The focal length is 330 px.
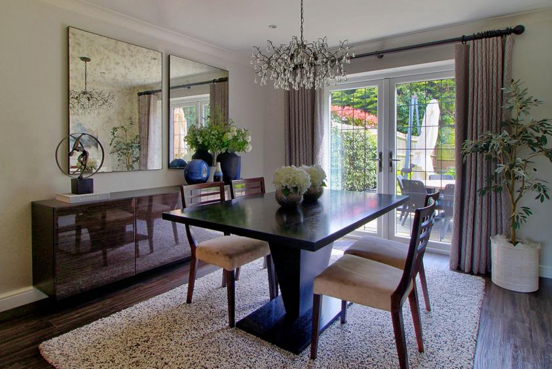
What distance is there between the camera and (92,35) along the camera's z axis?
2944 millimetres

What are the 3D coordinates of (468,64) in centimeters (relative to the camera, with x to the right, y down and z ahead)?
(196, -122, 331)

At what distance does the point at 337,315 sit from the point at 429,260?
1.84m

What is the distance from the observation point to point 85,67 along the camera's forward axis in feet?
9.57

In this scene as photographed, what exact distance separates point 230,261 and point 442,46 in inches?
125

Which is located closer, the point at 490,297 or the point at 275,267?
the point at 275,267

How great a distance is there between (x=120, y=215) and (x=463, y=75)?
3.56 m

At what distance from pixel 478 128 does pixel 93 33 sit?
3.77m

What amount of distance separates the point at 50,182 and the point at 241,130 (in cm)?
194

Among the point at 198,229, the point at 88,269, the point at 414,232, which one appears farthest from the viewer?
the point at 198,229

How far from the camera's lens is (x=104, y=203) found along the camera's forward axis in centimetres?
275

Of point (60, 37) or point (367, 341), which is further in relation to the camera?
point (60, 37)

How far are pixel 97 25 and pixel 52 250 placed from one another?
202 centimetres

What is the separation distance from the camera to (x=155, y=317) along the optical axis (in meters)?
2.44

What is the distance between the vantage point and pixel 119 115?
319 centimetres

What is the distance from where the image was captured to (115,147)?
3.19 metres

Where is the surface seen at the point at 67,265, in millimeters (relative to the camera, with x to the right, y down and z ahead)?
(-1579, 613, 2552)

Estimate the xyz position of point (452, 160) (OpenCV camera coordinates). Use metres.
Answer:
(2.00, -0.27, 3.73)

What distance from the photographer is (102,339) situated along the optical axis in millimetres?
2171

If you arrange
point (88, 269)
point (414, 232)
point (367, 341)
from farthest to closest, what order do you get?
point (88, 269), point (367, 341), point (414, 232)

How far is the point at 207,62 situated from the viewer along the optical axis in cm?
409

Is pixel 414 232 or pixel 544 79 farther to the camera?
pixel 544 79

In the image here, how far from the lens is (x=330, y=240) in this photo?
5.31 ft
